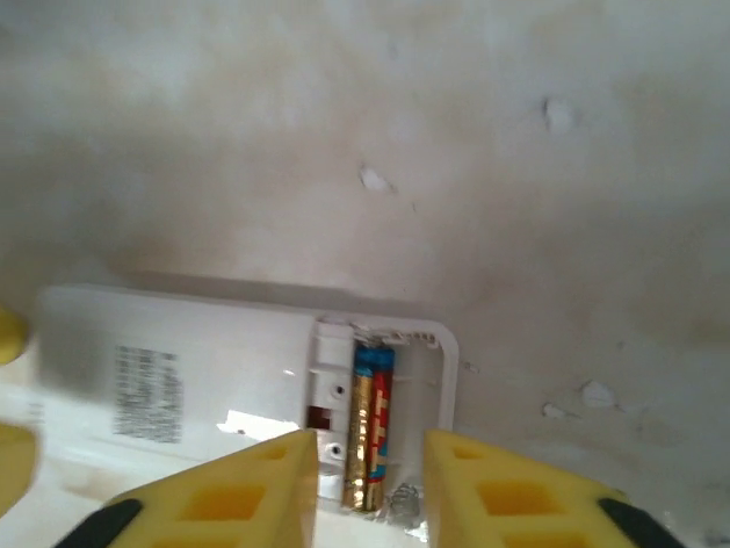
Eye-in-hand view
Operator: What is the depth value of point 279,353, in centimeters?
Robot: 11.7 centimeters
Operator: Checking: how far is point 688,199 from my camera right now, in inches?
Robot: 4.4 inches
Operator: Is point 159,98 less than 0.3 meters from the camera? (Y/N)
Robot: Y
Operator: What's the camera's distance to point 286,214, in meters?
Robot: 0.136 meters
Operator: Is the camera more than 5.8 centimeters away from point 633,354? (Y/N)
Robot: Y
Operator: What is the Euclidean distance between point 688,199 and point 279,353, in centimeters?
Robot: 10.9 centimeters
